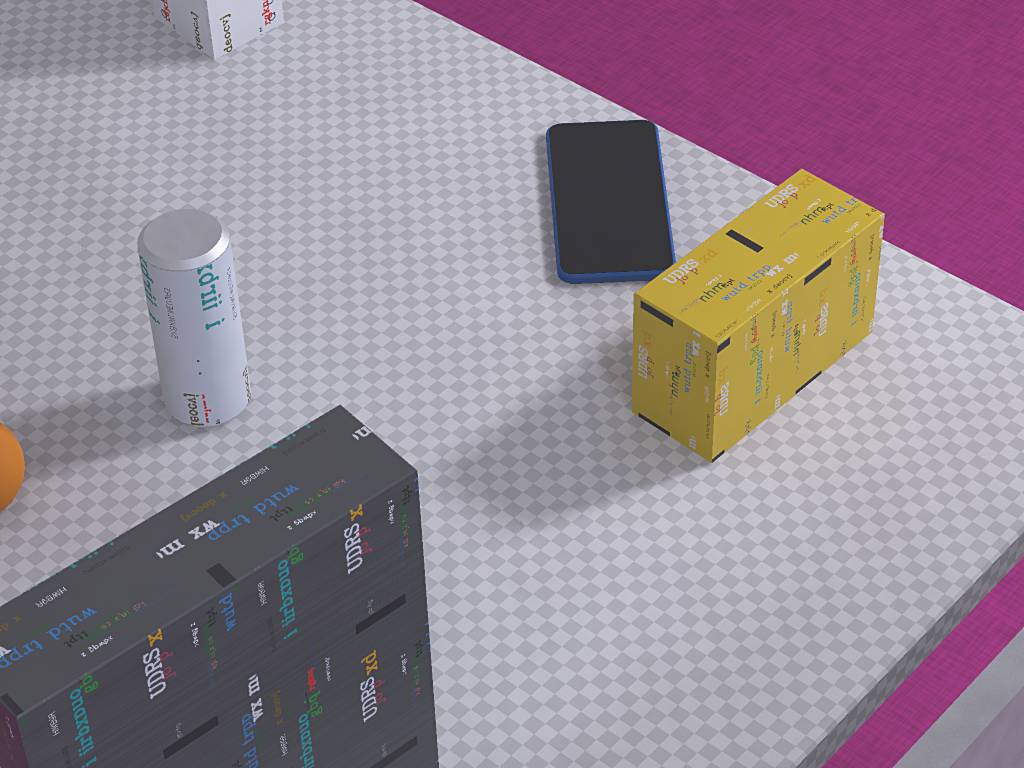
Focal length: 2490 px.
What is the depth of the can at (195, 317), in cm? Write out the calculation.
Physical size: about 5.2 cm
Endpoints: (151, 324), (239, 311)
Size in the image = sqrt((239 - 151)^2 + (324 - 311)^2) = 89 px
Depth = focal length * physical size / size in the image = 2490 * 5.2 / 89 = 145.5 cm
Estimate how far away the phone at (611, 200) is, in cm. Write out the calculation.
Physical size: about 7.5 cm
Endpoints: (552, 206), (666, 196)
Size in the image = sqrt((666 - 552)^2 + (206 - 196)^2) = 114 px
Depth = focal length * physical size / size in the image = 2490 * 7.5 / 114 = 163.8 cm
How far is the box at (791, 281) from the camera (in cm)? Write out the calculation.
Physical size: about 18.8 cm
Endpoints: (632, 412), (877, 211)
Size in the image = sqrt((877 - 632)^2 + (412 - 211)^2) = 317 px
Depth = focal length * physical size / size in the image = 2490 * 18.8 / 317 = 147.7 cm
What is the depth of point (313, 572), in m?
1.070
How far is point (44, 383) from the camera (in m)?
1.532
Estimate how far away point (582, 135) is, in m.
1.680
